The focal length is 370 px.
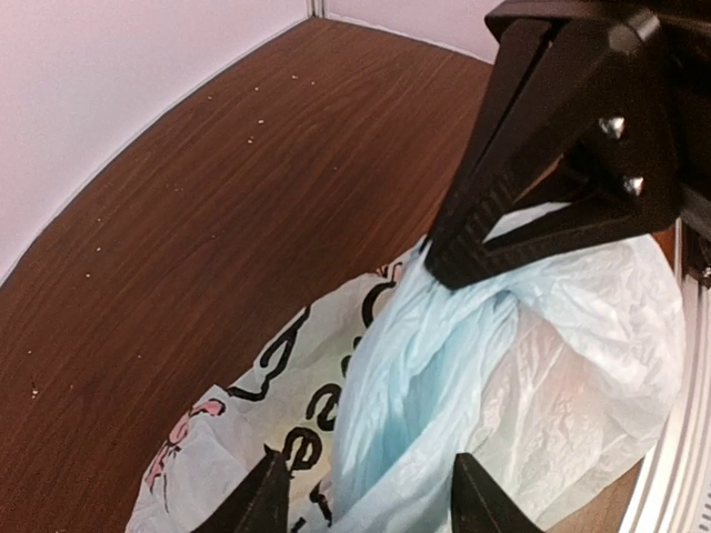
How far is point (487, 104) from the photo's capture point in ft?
0.30

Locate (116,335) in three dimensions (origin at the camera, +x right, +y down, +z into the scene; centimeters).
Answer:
(-23.7, 5.5, 29.9)

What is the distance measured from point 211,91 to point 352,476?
0.56m

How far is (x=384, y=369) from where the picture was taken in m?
0.10

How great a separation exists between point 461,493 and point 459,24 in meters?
0.69

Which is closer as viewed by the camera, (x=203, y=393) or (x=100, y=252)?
(x=203, y=393)

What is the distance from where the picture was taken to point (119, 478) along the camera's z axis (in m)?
0.24

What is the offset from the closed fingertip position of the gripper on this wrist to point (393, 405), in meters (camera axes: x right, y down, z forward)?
(0.007, -0.019, 0.002)

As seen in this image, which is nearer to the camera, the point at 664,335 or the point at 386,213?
the point at 664,335

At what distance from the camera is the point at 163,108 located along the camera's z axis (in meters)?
0.47

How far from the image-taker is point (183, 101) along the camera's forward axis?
0.47 m

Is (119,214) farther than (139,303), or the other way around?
(119,214)

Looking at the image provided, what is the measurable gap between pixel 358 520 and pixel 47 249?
0.48 meters

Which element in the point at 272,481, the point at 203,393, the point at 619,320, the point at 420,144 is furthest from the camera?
the point at 420,144

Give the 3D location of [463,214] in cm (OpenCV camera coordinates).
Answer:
(2.5, -1.6, 9.2)

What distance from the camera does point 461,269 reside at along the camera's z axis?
0.10 m

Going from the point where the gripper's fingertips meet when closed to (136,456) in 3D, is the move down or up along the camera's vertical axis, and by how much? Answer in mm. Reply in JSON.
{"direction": "down", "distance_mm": 97}

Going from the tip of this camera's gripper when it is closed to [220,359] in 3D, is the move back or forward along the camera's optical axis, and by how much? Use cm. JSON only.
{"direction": "forward", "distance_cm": 20.0}

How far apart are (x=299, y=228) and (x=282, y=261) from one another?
0.04 meters

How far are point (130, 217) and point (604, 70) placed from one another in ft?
1.46

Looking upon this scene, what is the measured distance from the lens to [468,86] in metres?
0.48

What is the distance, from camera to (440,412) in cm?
9.1

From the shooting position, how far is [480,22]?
514mm

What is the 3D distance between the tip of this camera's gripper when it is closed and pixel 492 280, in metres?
0.07

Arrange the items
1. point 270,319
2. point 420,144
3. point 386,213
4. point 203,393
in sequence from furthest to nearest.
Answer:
1. point 420,144
2. point 386,213
3. point 270,319
4. point 203,393

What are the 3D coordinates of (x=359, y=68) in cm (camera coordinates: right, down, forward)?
(-0.9, -31.6, 50.5)
